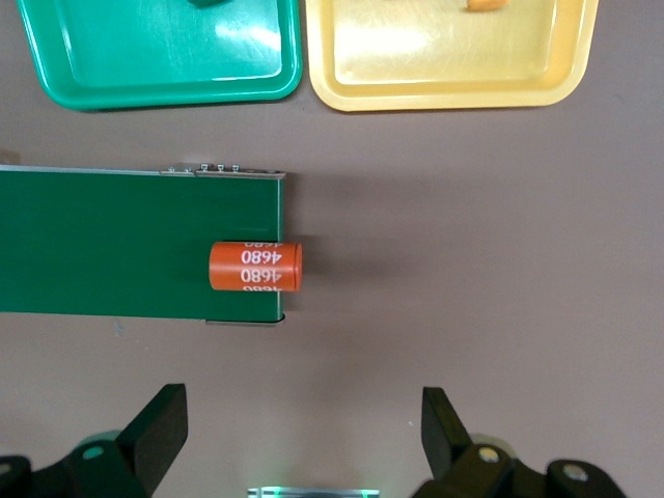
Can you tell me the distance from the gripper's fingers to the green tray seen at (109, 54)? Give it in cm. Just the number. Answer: 40.5
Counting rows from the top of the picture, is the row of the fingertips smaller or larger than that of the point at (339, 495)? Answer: Smaller
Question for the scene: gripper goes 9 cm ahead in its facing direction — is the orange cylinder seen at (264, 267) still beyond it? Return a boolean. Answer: True
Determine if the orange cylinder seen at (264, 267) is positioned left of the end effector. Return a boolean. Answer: True
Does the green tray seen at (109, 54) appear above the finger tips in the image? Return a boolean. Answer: True
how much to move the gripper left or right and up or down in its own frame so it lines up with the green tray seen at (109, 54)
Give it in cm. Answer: 21.1 left and 22.7 up
